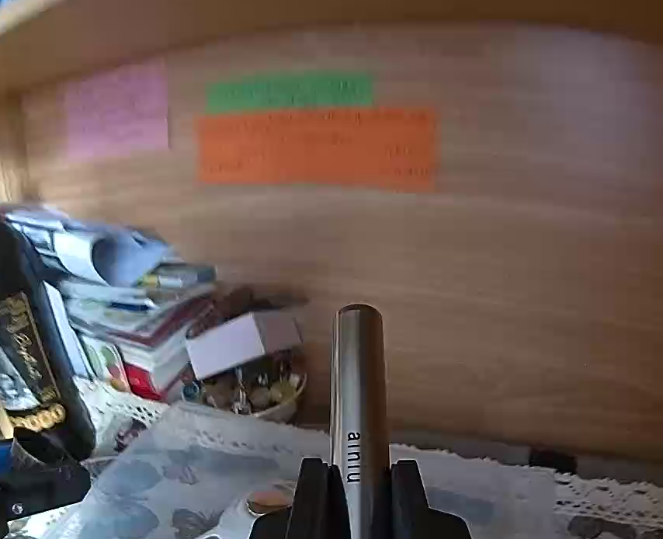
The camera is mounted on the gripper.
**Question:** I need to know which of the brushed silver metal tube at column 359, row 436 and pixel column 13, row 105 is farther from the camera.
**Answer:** I'd go with pixel column 13, row 105.

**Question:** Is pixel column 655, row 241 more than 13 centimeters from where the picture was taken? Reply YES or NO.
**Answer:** YES

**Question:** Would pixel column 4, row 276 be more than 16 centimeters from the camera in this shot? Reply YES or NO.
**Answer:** YES

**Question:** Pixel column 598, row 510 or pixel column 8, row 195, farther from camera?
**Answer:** My answer is pixel column 8, row 195.

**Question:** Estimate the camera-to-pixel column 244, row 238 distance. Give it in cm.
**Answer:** Pixel column 244, row 238 sits about 42.1 centimeters away.

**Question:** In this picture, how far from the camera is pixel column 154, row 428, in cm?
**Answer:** Close to 29.0 centimeters.

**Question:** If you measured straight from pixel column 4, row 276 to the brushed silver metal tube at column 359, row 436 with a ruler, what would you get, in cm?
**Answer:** Roughly 31.6 centimeters in a straight line.

